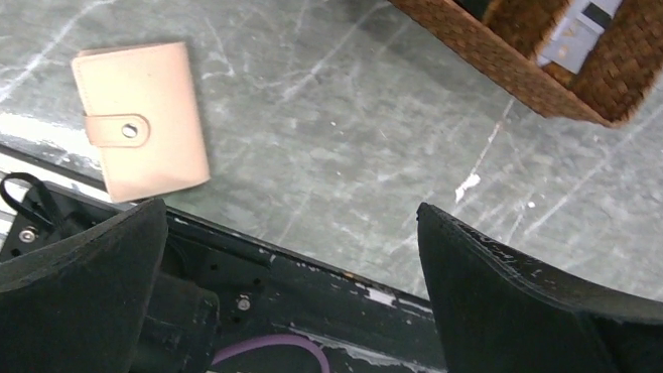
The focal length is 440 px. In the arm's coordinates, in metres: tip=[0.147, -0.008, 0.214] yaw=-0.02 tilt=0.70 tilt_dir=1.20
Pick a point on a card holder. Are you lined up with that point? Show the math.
Card holder: at (132, 79)
Going straight down, the gripper lands at: (228, 121)
Gap right in the image ≈ -0.066 m
Gap up in the image ≈ 0.035 m
Image right, in the arm's axes = (cos(yaw), sin(yaw)) = (cos(-0.02), sin(-0.02)) = (1.000, -0.020)
Image up, in the arm's axes = (-sin(yaw), cos(yaw)) = (0.020, 1.000)
Move = gap right * image right + gap up * image up = -0.066 * (1.000, -0.020) + 0.035 * (0.020, 1.000) = (-0.065, 0.036) m
New position = tip + move = (0.147, -0.008) + (-0.065, 0.036) = (0.082, 0.028) m
Length of the move = sqrt((-0.065)^2 + 0.036^2) = 0.074 m
Lined up (within 0.02 m)? 0.074 >= 0.02, so no
